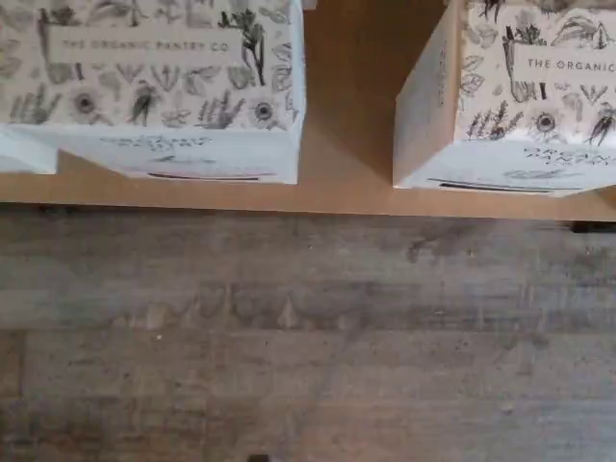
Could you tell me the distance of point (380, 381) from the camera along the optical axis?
0.48 meters

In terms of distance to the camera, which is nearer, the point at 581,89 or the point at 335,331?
the point at 581,89

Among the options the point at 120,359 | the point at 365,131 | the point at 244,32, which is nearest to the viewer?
the point at 244,32

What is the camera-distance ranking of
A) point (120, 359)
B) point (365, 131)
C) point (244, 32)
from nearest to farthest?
point (244, 32), point (365, 131), point (120, 359)

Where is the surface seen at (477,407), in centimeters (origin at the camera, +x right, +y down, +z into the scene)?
(13.4, 13.8, 48.4)

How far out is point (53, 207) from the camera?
1.579ft

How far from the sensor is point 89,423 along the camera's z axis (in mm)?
474

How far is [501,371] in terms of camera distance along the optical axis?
19.15 inches

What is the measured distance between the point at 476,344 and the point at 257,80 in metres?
0.34

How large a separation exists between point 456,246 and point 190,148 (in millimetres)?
286

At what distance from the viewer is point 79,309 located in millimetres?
479

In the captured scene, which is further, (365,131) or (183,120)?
(365,131)

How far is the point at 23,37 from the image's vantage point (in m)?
0.23

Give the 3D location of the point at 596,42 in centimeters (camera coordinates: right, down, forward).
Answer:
(11.1, -7.9, 23.2)

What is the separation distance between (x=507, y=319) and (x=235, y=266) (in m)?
0.23

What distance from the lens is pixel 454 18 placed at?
0.24m

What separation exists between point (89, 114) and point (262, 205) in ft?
0.64

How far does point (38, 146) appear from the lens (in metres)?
0.38

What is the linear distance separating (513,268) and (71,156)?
0.36 metres

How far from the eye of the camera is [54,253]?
480 mm

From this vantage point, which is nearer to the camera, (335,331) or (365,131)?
(365,131)

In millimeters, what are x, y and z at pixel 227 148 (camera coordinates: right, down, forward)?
(-42, -44, 272)

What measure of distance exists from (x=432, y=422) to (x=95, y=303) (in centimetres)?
29.4
